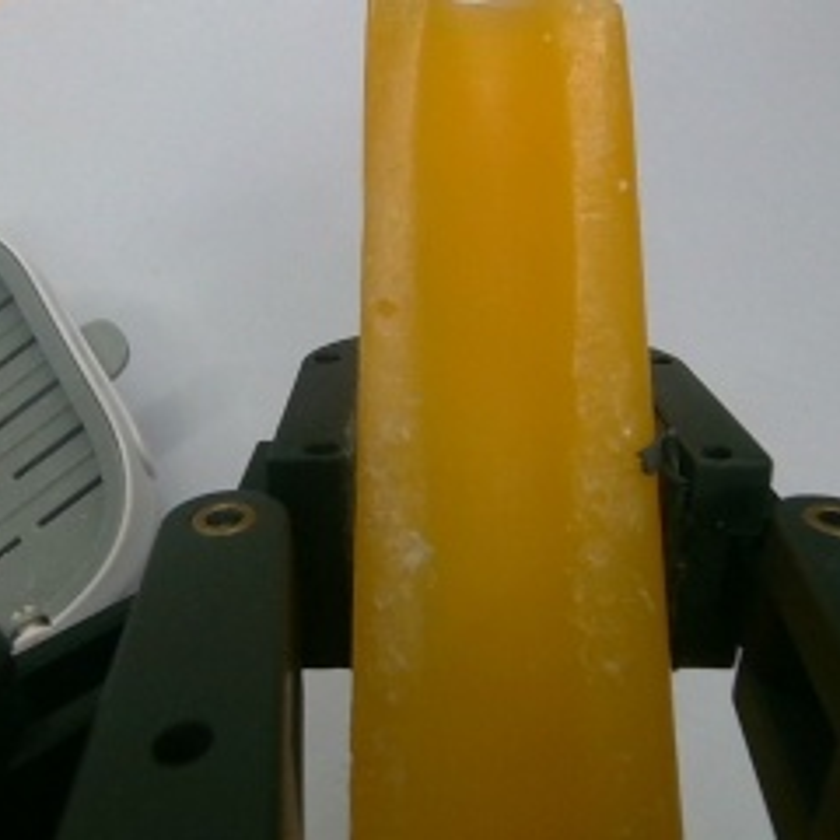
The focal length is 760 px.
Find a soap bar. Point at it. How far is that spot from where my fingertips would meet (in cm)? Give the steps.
Where the fingertips would meet: at (471, 387), depth ≈ 10.8 cm
Soap bar: at (512, 726), depth ≈ 7.4 cm
Forward = object depth - fingertip depth = 7.4 - 10.8 = -3.4 cm
Right of the fingertips ≈ 0.3 cm
Down from the fingertips ≈ 3.4 cm
Total distance = √(forward² + right² + down²) = √((-3.4)² + 0.3² + 3.4²) = 4.8 cm
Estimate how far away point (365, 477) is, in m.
0.081
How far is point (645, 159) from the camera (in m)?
0.307
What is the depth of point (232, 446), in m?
0.256
